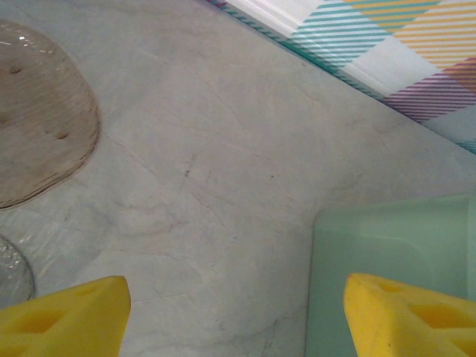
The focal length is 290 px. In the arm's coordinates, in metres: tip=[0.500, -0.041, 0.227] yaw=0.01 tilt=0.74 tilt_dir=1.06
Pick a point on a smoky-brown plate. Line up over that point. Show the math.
Smoky-brown plate: at (37, 120)
Where the gripper would land: (146, 251)
Gap right in the picture ~ -0.098 m
Gap up in the picture ~ 0.114 m
Picture right, in the arm's axes = (cos(yaw), sin(yaw)) = (cos(0.01), sin(0.01)) = (1.000, 0.010)
Picture up, in the arm's axes = (-sin(yaw), cos(yaw)) = (-0.010, 1.000)
Move = gap right * picture right + gap up * picture up = -0.098 * (1.000, 0.010) + 0.114 * (-0.010, 1.000) = (-0.099, 0.113) m
Target = tip + move = (0.500, -0.041) + (-0.099, 0.113) = (0.401, 0.072) m
Distance to move = sqrt((-0.099)**2 + 0.113**2) = 0.150 m
Lined up before moving (within 0.02 m)? 0.150 >= 0.02, so no
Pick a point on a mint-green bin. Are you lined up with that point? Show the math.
Mint-green bin: at (401, 238)
Where the gripper would land: (146, 251)
Gap right in the picture ~ 0.177 m
Gap up in the picture ~ 0.010 m
Picture right, in the arm's axes = (cos(yaw), sin(yaw)) = (cos(0.01), sin(0.01)) = (1.000, 0.010)
Picture up, in the arm's axes = (-sin(yaw), cos(yaw)) = (-0.010, 1.000)
Move = gap right * picture right + gap up * picture up = 0.177 * (1.000, 0.010) + 0.010 * (-0.010, 1.000) = (0.177, 0.012) m
Target = tip + move = (0.500, -0.041) + (0.177, 0.012) = (0.677, -0.029) m
Distance to move = sqrt(0.177**2 + 0.012**2) = 0.177 m
Lined up (within 0.02 m)? 0.177 >= 0.02, so no
